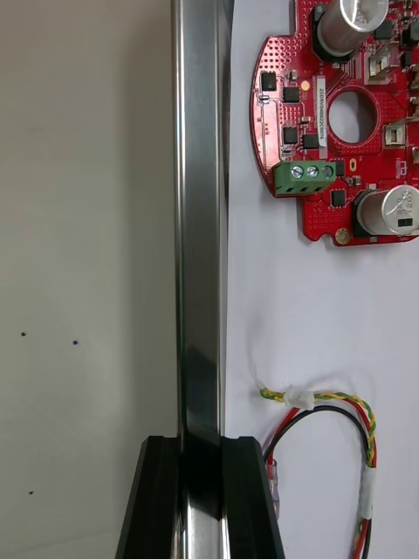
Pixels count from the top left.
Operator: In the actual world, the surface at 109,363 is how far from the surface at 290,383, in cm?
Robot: 9.4
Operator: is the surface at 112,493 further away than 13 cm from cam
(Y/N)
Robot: Y.
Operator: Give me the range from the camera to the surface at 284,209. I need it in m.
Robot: 0.174
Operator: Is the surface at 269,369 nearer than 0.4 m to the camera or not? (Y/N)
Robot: Y.
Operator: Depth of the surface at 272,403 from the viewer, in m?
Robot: 0.183
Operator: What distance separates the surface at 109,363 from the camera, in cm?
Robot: 16.5
